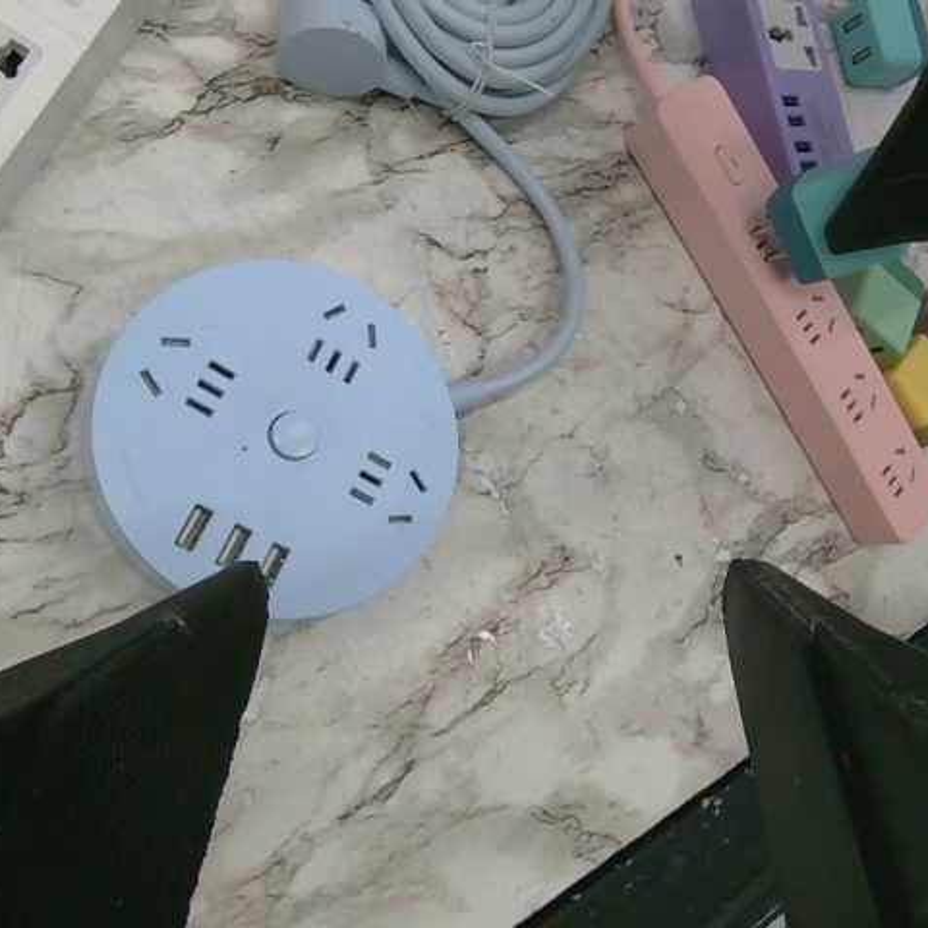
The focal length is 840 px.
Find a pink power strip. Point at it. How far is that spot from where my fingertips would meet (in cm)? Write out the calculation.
Where the fingertips would meet: at (494, 579), depth ≈ 14.9 cm
Pink power strip: at (689, 140), depth ≈ 34.9 cm
Ahead = object depth - fingertip depth = 34.9 - 14.9 = 20.0 cm
Right of the fingertips ≈ 7.1 cm
Down from the fingertips ≈ -15.8 cm
Total distance = sqrt(ahead^2 + right^2 + down^2) = sqrt(20.0^2 + 7.1^2 + (-15.8)^2) = 26.5 cm
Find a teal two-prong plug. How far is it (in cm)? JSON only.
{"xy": [803, 202], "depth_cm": 32.7}
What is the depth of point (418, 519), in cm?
26.4
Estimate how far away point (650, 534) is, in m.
0.35
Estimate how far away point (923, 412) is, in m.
0.41
